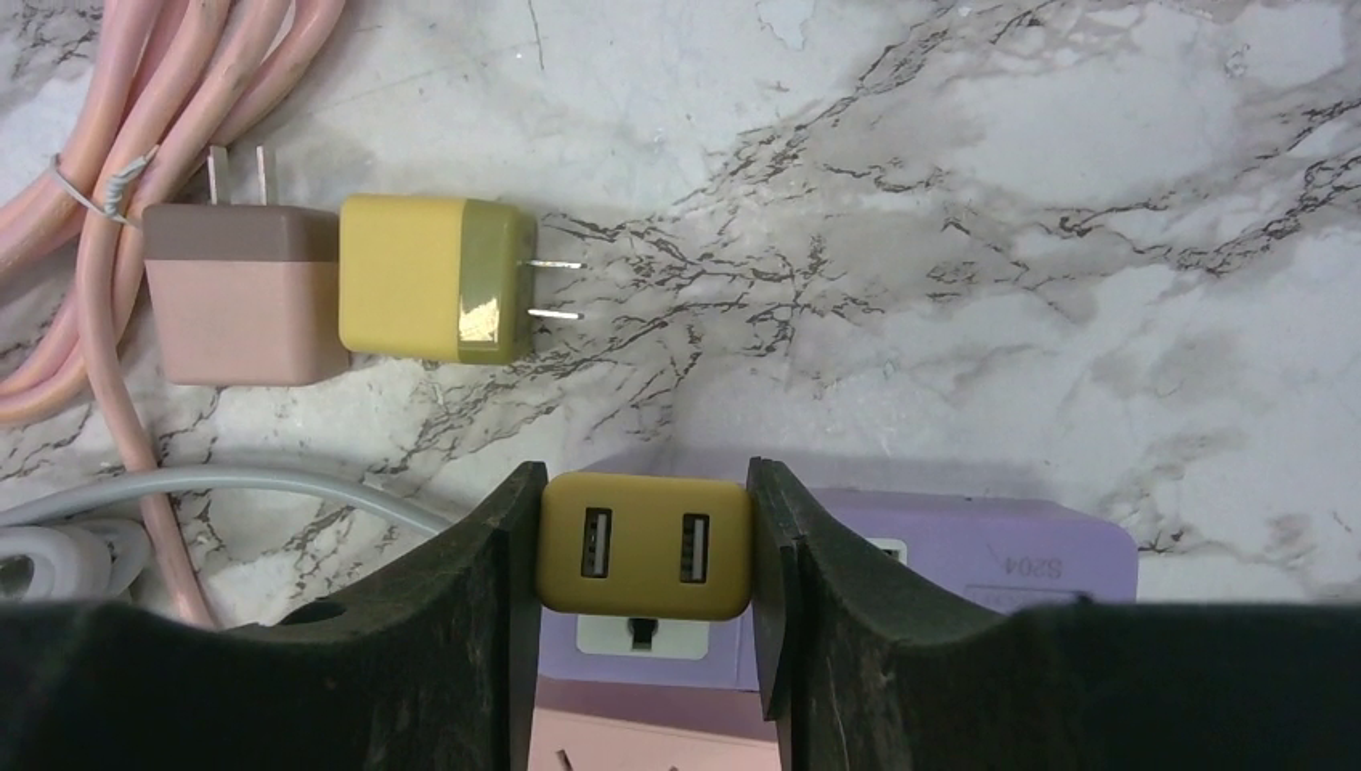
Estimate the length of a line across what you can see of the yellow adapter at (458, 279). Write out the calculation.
Real size: about 4.0 cm
Edges: (455, 361), (462, 199)
Size in pixels = sqrt((462 - 455)^2 + (361 - 199)^2) = 162 px
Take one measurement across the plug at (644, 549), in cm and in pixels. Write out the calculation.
Real size: about 2.4 cm
Edges: (641, 617), (649, 478)
Size in pixels = sqrt((649 - 641)^2 + (617 - 478)^2) = 139 px
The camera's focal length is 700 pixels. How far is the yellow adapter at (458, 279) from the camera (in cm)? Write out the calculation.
Depth = focal length * real size / size in pixels = 700 * 4.0 / 162 = 17.3 cm
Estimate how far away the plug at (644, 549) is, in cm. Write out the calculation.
Depth = focal length * real size / size in pixels = 700 * 2.4 / 139 = 12.1 cm
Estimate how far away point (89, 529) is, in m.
0.198
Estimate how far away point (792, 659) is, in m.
0.096
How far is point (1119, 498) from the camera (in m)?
0.209
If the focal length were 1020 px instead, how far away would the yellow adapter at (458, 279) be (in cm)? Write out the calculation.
Depth = focal length * real size / size in pixels = 1020 * 4.0 / 162 = 25.2 cm
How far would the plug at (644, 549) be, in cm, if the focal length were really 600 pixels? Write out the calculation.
Depth = focal length * real size / size in pixels = 600 * 2.4 / 139 = 10.4 cm
